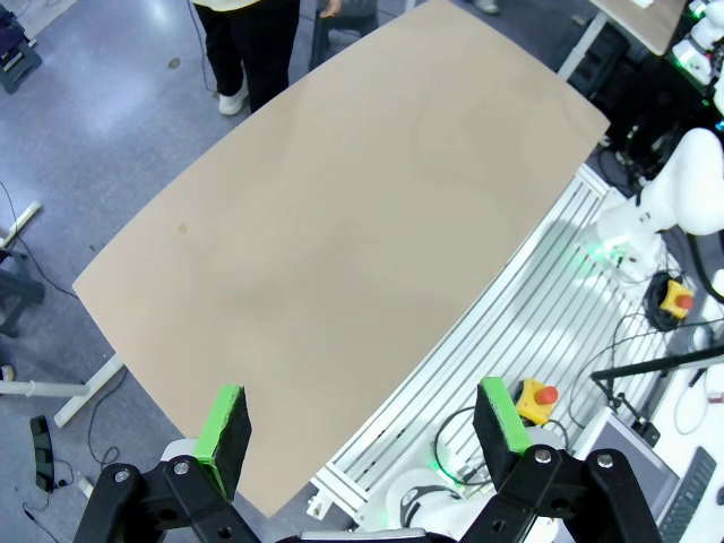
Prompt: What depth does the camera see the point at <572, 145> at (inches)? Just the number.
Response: 33.8

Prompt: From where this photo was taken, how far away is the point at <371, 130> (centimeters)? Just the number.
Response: 82.5

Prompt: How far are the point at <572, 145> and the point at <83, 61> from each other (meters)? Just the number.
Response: 2.748

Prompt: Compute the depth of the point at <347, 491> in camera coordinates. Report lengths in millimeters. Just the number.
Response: 768

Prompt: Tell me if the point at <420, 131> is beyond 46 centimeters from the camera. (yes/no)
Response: Yes

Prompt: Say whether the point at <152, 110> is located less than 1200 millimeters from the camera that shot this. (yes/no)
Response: No

